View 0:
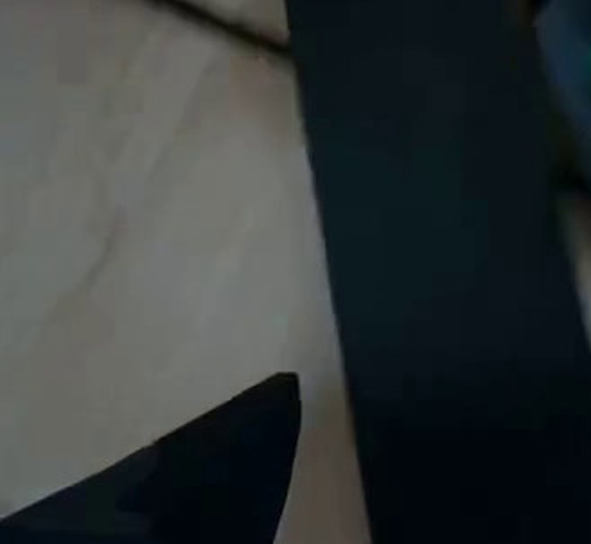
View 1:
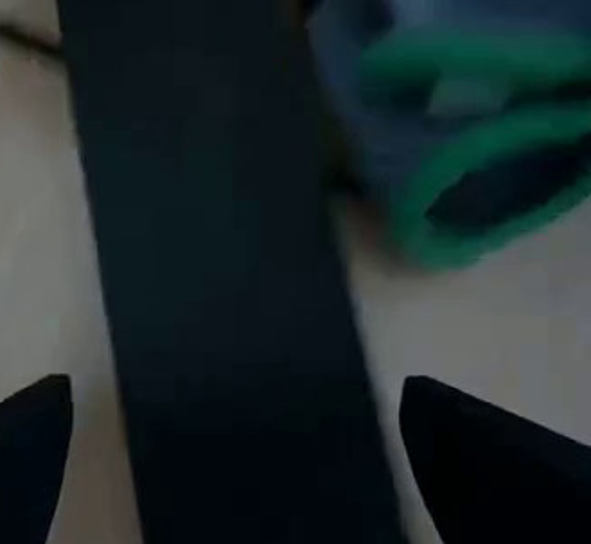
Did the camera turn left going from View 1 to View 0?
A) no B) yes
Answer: B) yes
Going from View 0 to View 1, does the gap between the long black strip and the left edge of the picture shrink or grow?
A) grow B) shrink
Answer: B) shrink
